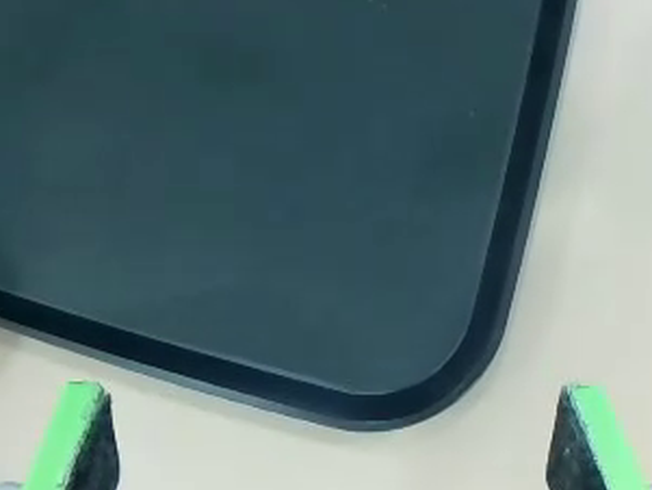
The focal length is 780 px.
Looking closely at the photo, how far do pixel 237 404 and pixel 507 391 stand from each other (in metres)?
0.121

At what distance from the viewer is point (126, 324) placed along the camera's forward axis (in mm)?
351

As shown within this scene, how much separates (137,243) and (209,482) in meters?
0.115

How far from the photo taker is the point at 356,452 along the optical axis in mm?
344

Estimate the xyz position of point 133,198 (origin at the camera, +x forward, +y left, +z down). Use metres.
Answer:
(0.350, 0.088, -0.020)

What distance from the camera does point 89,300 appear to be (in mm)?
353

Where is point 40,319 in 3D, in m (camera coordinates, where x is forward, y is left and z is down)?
(0.348, 0.133, 0.036)

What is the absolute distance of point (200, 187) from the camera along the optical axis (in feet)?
1.138

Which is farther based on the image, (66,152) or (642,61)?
(66,152)

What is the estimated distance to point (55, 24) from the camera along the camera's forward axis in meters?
0.355

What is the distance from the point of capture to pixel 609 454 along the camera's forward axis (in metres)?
0.114

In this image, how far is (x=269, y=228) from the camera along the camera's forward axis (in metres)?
0.344

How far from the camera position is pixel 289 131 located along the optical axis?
343 mm

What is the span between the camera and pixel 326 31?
34.1cm

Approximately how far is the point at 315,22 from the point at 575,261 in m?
0.157

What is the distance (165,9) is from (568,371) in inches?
9.70

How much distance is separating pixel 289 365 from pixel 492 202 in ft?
0.372

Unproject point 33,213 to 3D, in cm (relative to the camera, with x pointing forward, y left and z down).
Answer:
(35.5, 13.9, -1.3)

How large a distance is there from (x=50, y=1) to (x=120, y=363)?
0.177 metres
